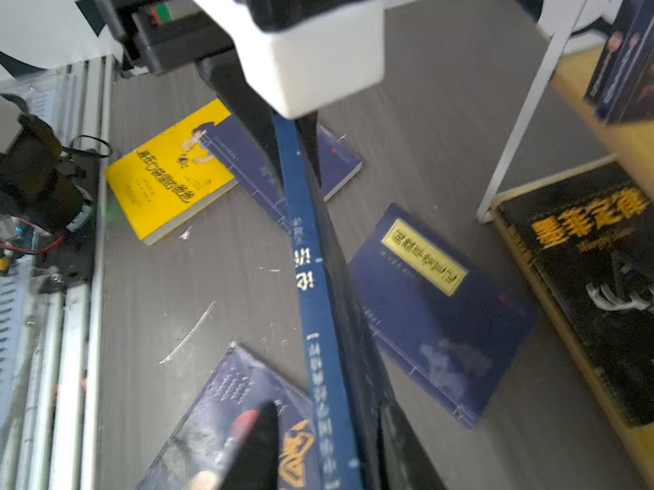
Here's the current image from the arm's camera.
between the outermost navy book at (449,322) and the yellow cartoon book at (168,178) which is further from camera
the yellow cartoon book
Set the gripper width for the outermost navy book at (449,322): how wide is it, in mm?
128 mm
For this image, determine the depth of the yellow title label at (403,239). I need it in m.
0.411 m
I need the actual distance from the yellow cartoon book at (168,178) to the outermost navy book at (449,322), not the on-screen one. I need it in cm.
39.1 cm
